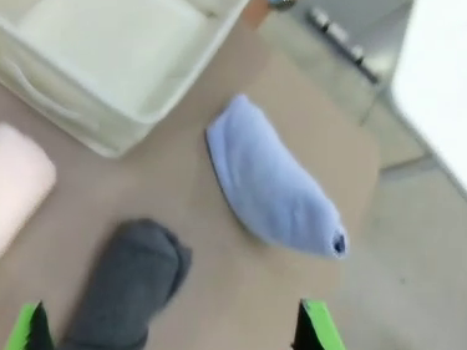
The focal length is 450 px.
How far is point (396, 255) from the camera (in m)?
1.98
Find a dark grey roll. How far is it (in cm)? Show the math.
Location: (122, 305)
Edge pixels: (81, 293), (148, 331)
Size in pixels = sqrt((148 - 81)^2 + (331 - 293)^2) = 77 px
Real size ≈ 8.1 cm
Distance from the camera = focal length * real size / size in pixels = 450 * 8.1 / 77 = 47.3 cm
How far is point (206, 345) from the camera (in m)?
0.54
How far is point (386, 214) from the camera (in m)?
1.99
